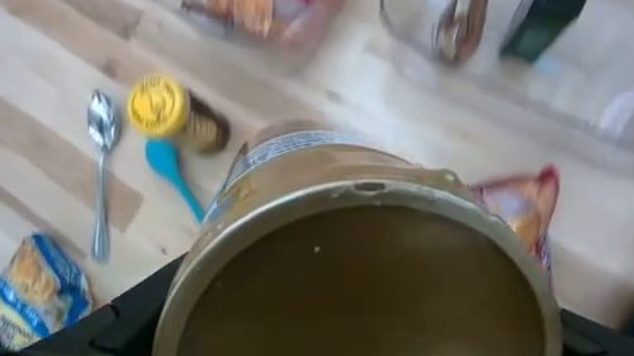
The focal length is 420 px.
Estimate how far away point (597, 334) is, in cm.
6.4
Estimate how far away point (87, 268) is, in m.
0.454
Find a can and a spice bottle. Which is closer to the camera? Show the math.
Can: at (361, 309), depth ≈ 6.7 cm
Spice bottle: at (171, 115), depth ≈ 32.1 cm
Depths: 6.7 < 32.1
Closer: can
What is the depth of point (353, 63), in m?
0.399
